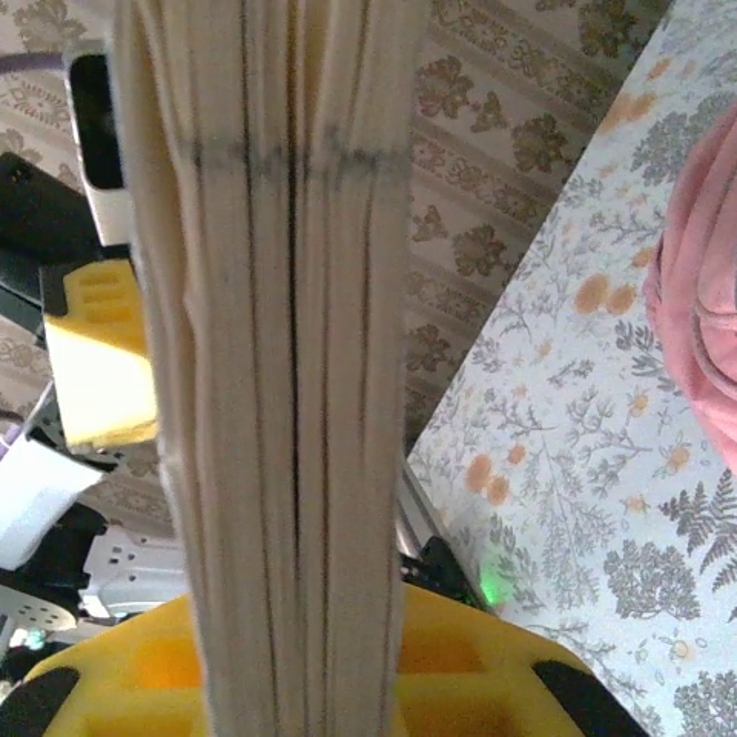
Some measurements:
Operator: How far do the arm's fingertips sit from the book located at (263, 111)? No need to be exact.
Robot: 7 centimetres
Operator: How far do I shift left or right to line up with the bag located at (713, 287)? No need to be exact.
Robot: 20 centimetres to the right
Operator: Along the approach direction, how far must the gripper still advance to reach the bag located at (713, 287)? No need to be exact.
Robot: 20 centimetres
